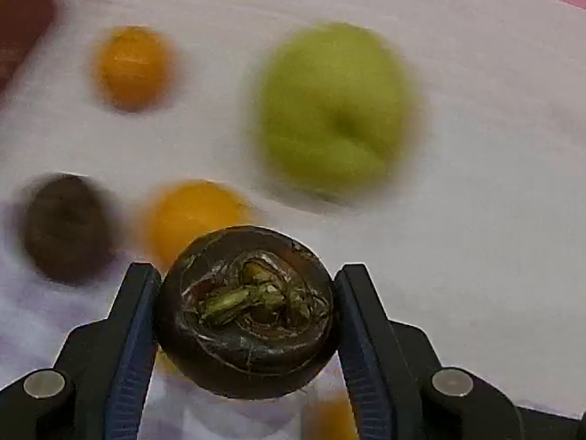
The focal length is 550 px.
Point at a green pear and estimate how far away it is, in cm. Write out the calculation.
Location: (334, 106)
Endpoints: (317, 198), (351, 26)
Size in the image = sqrt((351 - 317)^2 + (198 - 26)^2) = 175 px
Actual size ≈ 6.6 cm
Distance = focal length * actual size / size in the image = 550 * 6.6 / 175 = 20.7 cm
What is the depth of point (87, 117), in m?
0.25
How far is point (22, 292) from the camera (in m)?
0.20
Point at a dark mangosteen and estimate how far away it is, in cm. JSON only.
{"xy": [245, 315], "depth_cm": 10.4}
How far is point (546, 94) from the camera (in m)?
0.25
